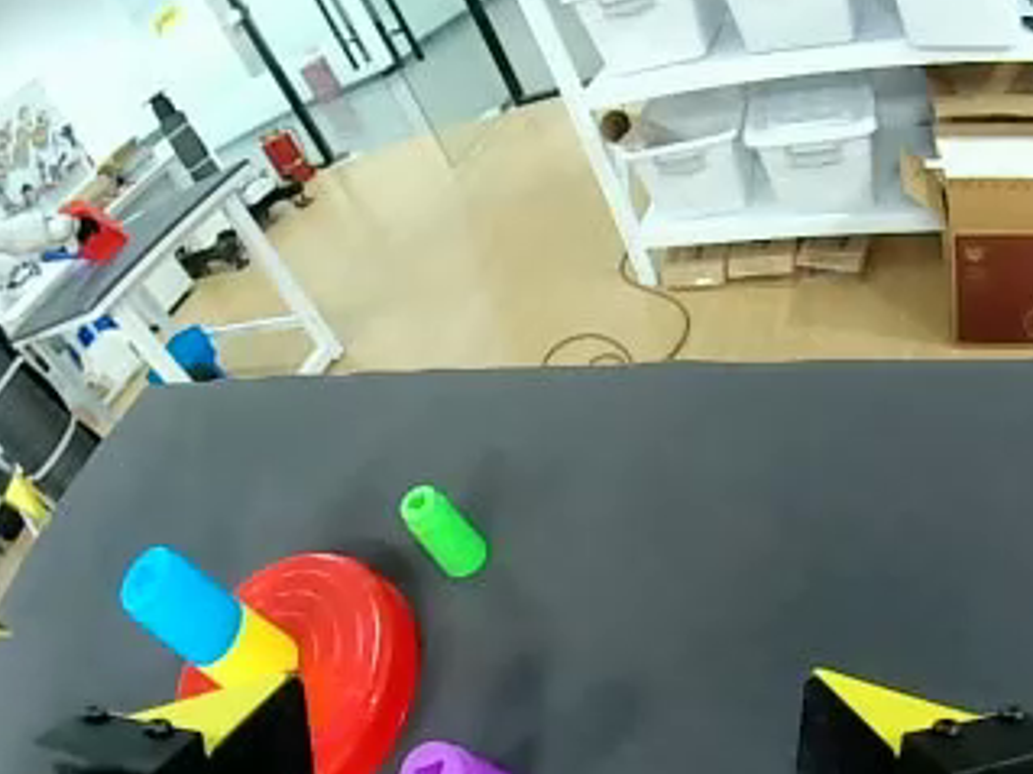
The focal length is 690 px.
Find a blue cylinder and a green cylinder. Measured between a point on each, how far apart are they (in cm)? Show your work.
Blue cylinder: at (173, 597), depth: about 29.4 cm
Green cylinder: at (432, 516), depth: about 35.2 cm
Gap across the image: about 13.1 cm
Depth gap = 35.2 - 29.4 = 5.8 cm
Straight-line distance = sqrt(gap across the image^2 + depth gap^2) = sqrt(13.1^2 + 5.8^2) = 14.3 cm
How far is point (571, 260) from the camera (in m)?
2.036
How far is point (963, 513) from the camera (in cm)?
29.1
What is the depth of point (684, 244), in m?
1.681
